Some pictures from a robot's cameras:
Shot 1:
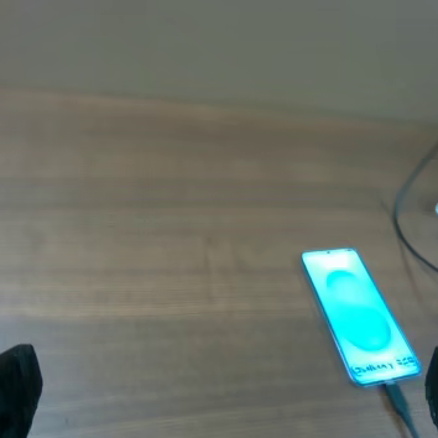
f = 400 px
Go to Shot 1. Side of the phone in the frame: right.
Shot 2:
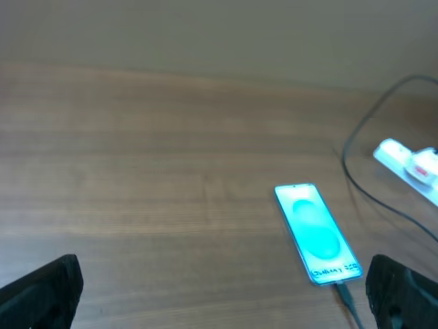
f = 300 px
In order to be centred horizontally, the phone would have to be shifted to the left.
